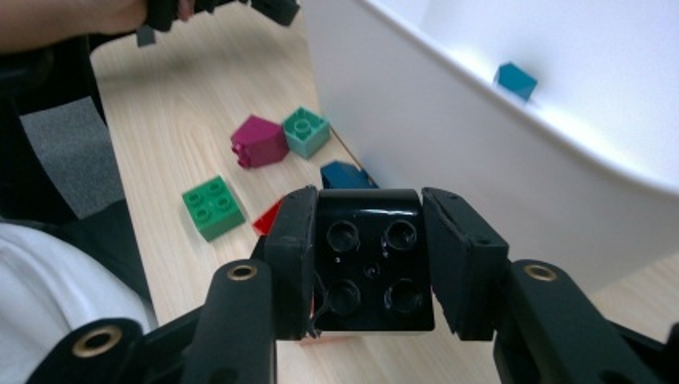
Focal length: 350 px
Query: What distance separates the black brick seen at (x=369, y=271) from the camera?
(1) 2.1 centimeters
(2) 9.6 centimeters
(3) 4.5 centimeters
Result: (2)
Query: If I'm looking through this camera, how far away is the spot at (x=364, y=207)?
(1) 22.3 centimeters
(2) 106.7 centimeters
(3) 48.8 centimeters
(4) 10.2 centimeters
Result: (4)
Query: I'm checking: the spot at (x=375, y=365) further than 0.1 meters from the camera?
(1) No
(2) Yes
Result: (2)
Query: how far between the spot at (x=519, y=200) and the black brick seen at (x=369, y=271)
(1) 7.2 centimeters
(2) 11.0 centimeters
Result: (1)
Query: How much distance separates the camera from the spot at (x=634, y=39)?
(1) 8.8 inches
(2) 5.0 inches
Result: (1)
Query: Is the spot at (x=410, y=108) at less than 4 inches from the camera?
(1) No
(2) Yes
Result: (1)
